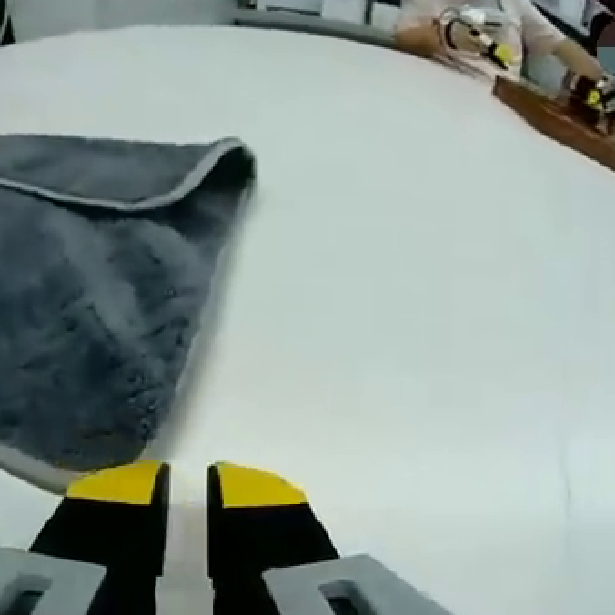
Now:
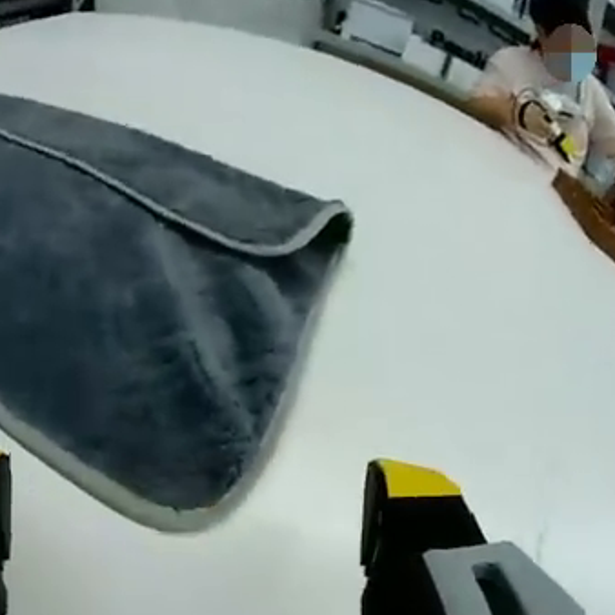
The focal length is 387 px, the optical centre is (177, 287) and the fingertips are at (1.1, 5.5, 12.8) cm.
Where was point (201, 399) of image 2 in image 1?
[104, 356]
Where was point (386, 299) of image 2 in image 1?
[308, 224]
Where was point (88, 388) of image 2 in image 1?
[1, 371]
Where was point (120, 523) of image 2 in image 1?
[44, 498]
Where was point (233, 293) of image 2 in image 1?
[135, 252]
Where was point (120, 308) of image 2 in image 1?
[29, 292]
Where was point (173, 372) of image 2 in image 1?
[77, 336]
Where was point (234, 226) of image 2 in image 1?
[127, 190]
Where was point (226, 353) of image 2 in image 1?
[132, 309]
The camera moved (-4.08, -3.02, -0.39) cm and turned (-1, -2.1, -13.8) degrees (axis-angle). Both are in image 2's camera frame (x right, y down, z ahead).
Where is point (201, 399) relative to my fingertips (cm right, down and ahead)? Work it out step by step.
In image 1: (104, 356)
Lens distortion: small
Corrected for the turn = (104, 356) rotated by (1, 2.1, 13.8) degrees = (105, 331)
Shift in x = 105 - 201 = -96 px
Pixels from centre = 105 - 177 = -72 px
Depth = (focal length * move right - pixels from centre * move ahead) / shift = (387 * (-4.08) - (-72) * (-0.39)) / (-96) = (-1578.96 - 28.08) / (-96) = -1607.04 / (-96) = 16.7 cm
Right of the camera = (x - centre x) * depth / focal length = (201 - 177) * 16.7 / 387 = 1.0 cm
Down from the camera = (y - centre y) * depth / focal length = (399 - 287) * 16.7 / 387 = 4.8 cm
Offset = (right, down, depth) - fingertips = (1.0, 4.8, 16.7) - (1.1, 5.5, 12.8) = (-0.1, -0.7, 3.9) cm
Between the fingers? no
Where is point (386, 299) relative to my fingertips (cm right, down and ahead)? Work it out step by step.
In image 1: (308, 224)
Lens distortion: too large to triangulate
Depth by eye ≈ 23.3 cm
Right of the camera ≈ 14.1 cm
Down from the camera ≈ 0.8 cm
Offset = (right, down, depth) - fingertips = (14.1, 0.8, 23.3) - (1.1, 5.5, 12.8) = (13.0, -4.7, 10.5) cm
Between the fingers? no
